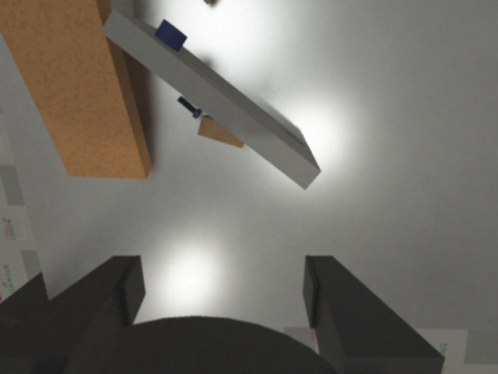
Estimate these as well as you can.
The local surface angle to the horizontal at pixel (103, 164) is 25 deg.
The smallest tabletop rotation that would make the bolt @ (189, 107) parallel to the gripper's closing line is 40 deg.
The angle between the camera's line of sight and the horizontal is 73 deg.
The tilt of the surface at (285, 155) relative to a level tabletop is 0 deg.
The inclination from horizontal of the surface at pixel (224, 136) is 0 deg.
